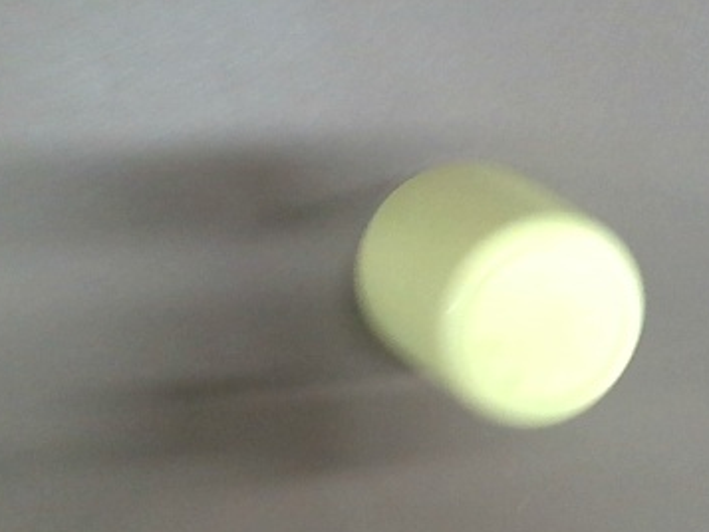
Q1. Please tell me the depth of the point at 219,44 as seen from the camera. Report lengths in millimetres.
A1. 254 mm

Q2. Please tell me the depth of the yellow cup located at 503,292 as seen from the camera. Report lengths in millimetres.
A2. 195 mm

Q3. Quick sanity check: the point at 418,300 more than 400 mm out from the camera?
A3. no

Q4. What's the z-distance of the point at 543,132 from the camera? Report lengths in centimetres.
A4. 27.5 cm

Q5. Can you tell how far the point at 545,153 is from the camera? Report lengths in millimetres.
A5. 276 mm

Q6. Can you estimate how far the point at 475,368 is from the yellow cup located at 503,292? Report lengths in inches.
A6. 0.8 in

